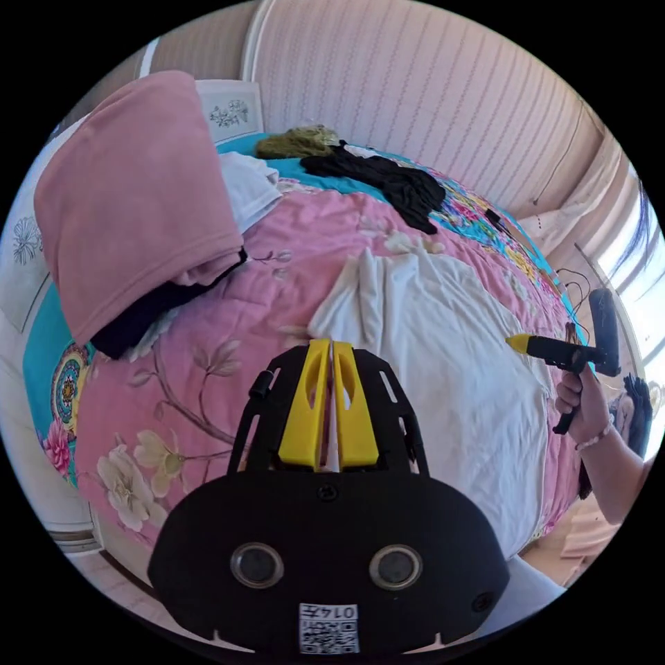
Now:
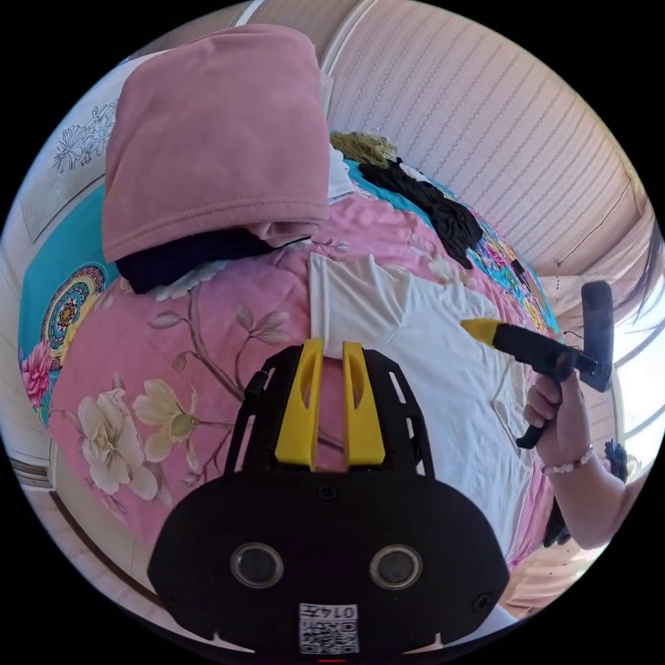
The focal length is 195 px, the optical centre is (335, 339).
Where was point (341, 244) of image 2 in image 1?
[282, 253]
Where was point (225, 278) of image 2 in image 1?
[179, 324]
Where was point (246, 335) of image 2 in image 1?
[204, 374]
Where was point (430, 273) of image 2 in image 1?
[387, 252]
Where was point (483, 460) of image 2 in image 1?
[484, 437]
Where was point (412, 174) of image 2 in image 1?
[358, 152]
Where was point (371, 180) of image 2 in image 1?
[314, 172]
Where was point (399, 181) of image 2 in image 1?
[343, 165]
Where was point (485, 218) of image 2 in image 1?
[448, 175]
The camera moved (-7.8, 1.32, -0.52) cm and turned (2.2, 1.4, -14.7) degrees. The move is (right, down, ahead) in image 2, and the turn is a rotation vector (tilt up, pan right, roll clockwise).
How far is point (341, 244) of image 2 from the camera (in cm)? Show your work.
Match in image 1: (282, 253)
Lens distortion: too large to triangulate
Estimated depth ~ 35.6 cm
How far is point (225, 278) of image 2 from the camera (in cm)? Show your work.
Match in image 1: (179, 324)
Lens distortion: too large to triangulate
Estimated depth ~ 25.1 cm
